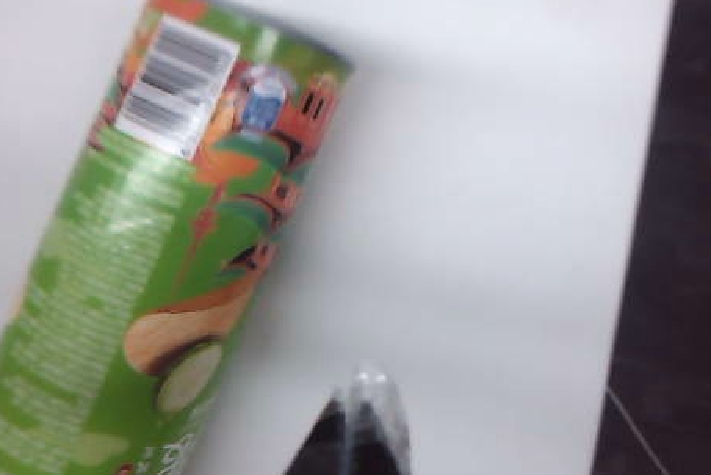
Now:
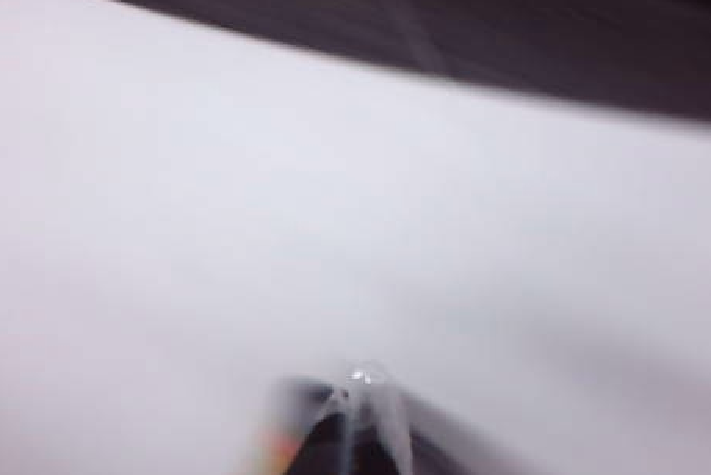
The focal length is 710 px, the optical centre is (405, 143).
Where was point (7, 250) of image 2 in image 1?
out of view
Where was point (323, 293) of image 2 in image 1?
out of view
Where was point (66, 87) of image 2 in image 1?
out of view
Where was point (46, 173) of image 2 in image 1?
out of view
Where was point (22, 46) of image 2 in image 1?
out of view
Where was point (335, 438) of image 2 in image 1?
on the gripper
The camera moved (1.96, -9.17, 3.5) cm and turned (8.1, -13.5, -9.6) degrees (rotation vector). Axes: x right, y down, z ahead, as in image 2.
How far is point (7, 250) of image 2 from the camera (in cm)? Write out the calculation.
Match in image 1: out of view, so can't triangulate
Depth by eye ≈ 28.9 cm
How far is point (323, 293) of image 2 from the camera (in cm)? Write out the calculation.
Match in image 1: out of view, so can't triangulate
Depth by eye ≈ 25.3 cm
